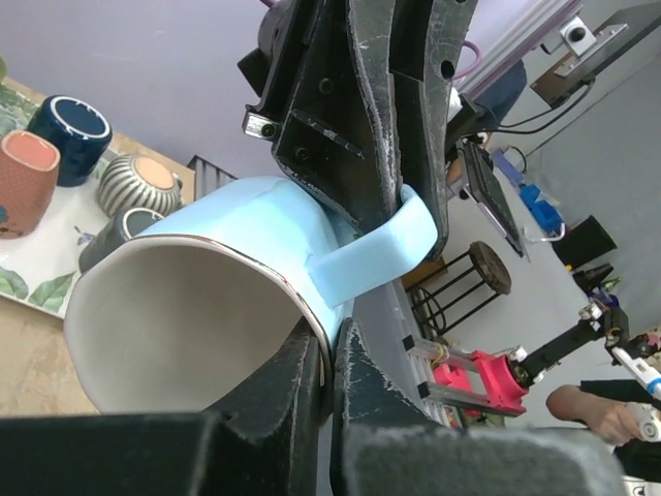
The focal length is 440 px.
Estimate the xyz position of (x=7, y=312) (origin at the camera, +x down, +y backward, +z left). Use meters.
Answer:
(0.066, -0.470, 0.331)

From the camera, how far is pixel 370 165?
0.507ft

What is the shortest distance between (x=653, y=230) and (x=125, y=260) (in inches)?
117.40

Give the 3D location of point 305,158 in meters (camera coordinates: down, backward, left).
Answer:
(-0.038, -0.189, 0.010)

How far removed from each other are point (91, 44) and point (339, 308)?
71.6 centimetres

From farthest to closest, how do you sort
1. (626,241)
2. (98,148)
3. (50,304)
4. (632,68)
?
(632,68) → (626,241) → (98,148) → (50,304)

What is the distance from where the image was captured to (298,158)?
0.190 metres

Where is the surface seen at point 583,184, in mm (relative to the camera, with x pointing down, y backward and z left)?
(-408, -2751, -1622)

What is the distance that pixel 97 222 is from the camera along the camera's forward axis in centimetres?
61.1

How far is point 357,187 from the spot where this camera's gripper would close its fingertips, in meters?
0.050

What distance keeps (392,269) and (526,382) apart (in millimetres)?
1125

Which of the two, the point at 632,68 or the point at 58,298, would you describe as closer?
the point at 58,298

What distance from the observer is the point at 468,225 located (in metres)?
2.857

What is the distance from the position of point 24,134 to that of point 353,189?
1.522 ft

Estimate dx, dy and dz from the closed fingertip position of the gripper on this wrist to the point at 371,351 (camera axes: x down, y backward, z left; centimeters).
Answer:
(17.9, -72.4, -8.2)

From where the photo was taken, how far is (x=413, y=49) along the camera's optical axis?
0.177 meters

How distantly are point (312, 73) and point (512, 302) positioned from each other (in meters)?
2.603

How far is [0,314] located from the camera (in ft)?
1.525

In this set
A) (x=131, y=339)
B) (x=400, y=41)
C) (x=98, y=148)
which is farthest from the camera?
(x=98, y=148)

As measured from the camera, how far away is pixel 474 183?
2.561 feet

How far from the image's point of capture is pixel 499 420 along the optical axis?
107.1cm

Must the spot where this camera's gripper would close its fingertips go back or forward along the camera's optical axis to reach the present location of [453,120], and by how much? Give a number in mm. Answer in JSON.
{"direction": "forward", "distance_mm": 370}

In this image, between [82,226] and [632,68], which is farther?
[632,68]

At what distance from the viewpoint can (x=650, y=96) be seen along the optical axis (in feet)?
8.544

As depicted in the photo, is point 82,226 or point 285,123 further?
point 82,226

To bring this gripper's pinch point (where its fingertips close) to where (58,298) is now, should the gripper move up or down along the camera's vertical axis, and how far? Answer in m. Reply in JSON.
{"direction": "down", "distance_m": 0.031}

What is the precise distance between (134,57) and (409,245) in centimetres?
71.3
